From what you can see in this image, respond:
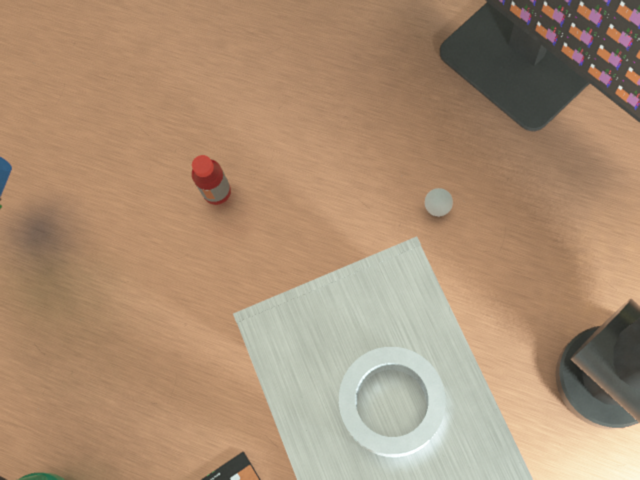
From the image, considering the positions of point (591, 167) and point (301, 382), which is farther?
point (591, 167)

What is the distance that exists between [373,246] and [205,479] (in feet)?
1.384

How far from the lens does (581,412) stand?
1085 mm

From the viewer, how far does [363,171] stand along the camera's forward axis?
1.257 meters

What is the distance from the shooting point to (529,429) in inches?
43.94

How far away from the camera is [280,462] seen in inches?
44.47

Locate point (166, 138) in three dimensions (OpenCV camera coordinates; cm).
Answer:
(-25.3, -16.7, 130.3)

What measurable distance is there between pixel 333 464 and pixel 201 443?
35.2 centimetres

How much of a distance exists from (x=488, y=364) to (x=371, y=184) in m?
0.330

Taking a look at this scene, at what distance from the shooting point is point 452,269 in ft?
3.924

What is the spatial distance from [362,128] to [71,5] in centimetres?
57.2

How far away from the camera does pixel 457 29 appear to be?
4.299 feet

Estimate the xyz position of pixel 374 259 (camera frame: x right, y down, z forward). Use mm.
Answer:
(63, 23, 919)

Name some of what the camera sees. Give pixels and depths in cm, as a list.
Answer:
- bottle [210,180]: 118.0 cm

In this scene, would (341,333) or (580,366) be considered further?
(580,366)

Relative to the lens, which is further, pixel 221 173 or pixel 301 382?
pixel 221 173

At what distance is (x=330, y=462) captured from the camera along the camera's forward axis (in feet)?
2.799

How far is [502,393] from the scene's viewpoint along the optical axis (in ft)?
3.721
